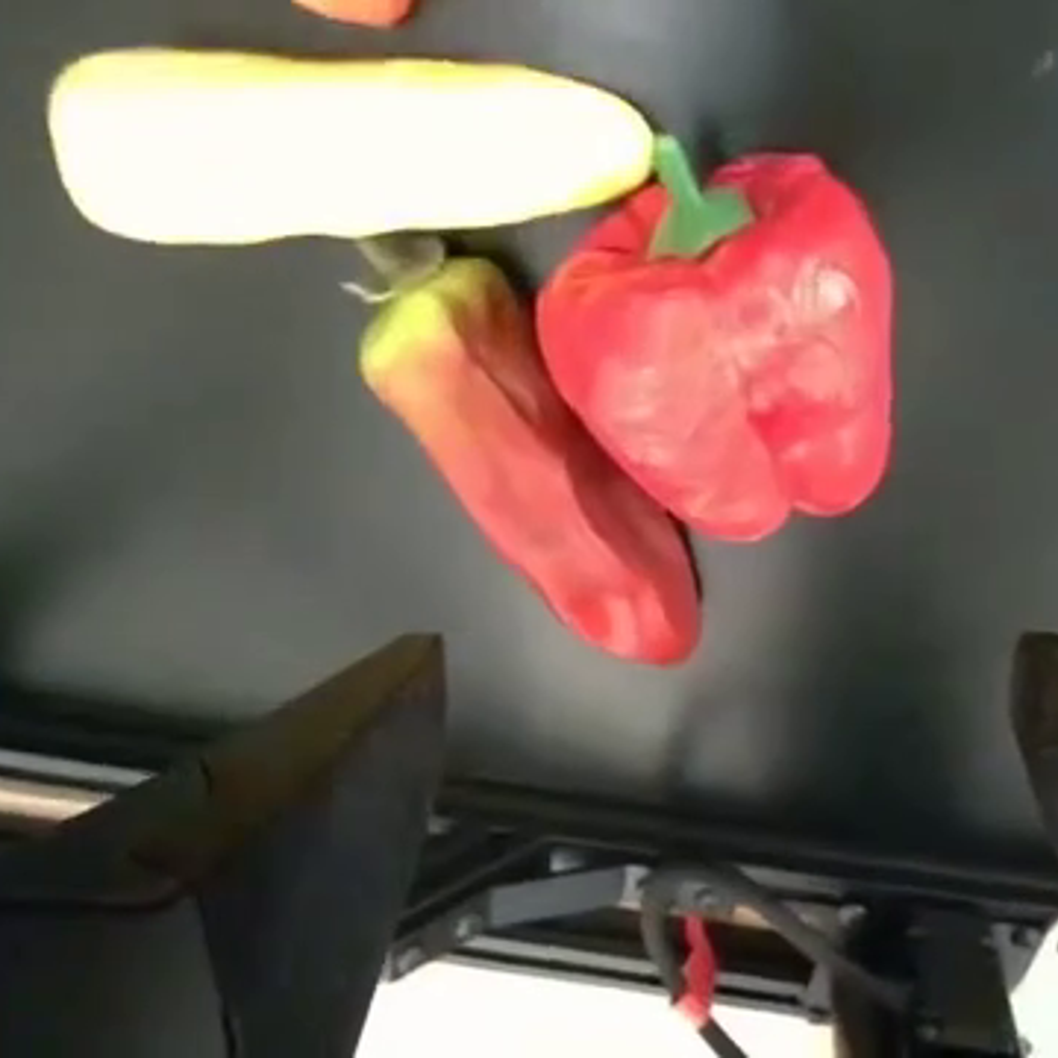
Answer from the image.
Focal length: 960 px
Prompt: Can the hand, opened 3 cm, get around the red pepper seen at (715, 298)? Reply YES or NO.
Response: NO

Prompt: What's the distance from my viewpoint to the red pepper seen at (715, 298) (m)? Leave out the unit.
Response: 0.172

